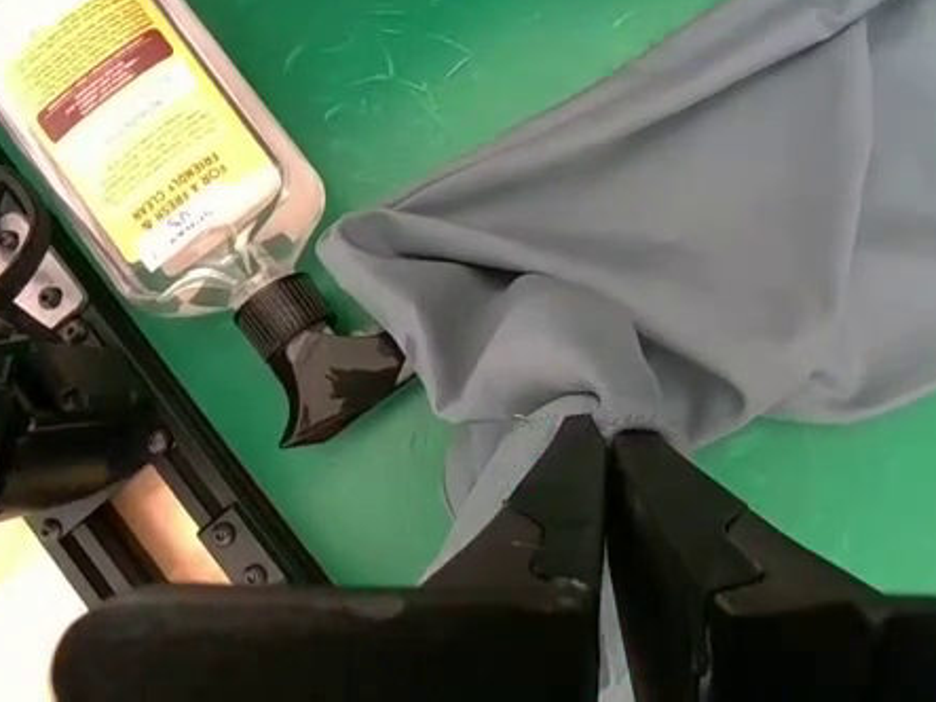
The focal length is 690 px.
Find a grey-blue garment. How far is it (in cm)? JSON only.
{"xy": [865, 182], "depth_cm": 26.0}
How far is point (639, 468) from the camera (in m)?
0.08
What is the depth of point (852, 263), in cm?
25.8
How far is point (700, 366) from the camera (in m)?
0.25
